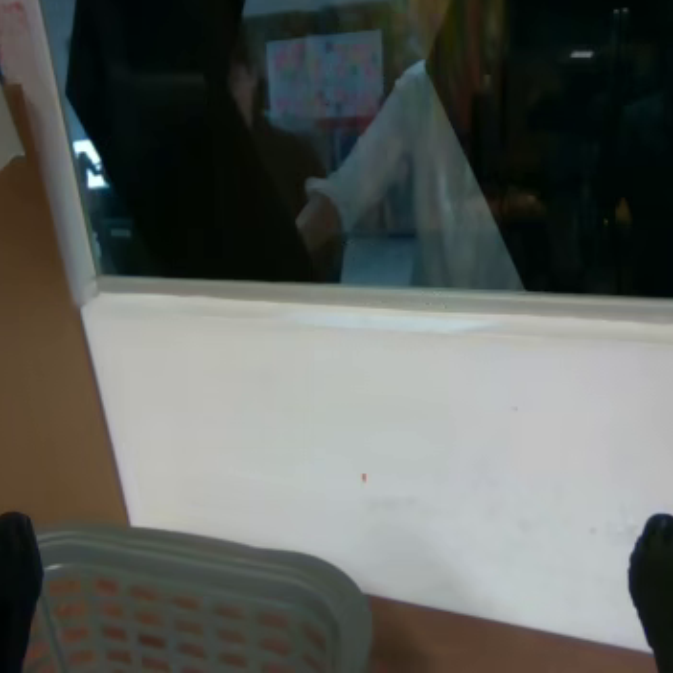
Gripper frame: the grey basket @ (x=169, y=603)'s up/down offset from the tool axis in cm? Number only. Count up as positive. -30.8
What's the z-distance of the grey basket from the camera in cm? Number only. 45.5
sideways move needed to align with the grey basket in cm? Number only. Positive means right. -11.8
